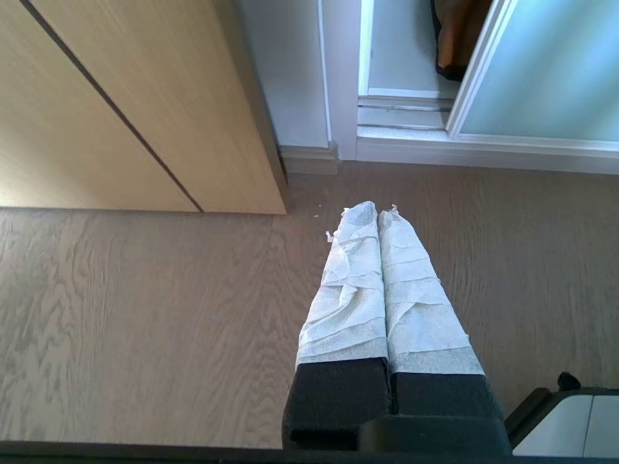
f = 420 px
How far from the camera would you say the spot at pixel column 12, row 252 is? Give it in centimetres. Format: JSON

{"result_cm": 79.5}

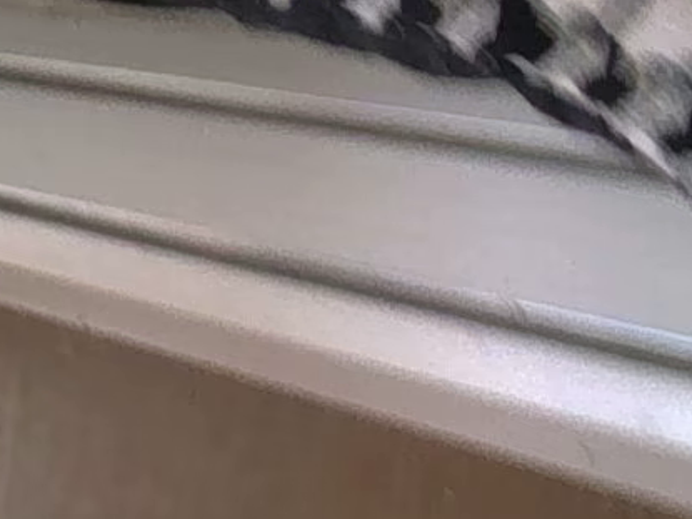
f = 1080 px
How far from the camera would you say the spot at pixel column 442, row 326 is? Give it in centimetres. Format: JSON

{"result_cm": 28.1}

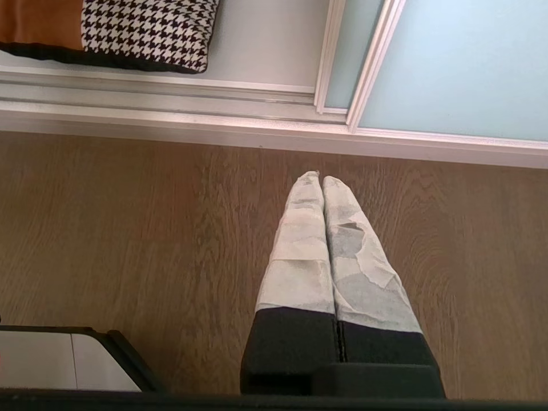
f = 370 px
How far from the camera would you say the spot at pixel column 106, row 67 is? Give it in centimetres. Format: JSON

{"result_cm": 79.2}

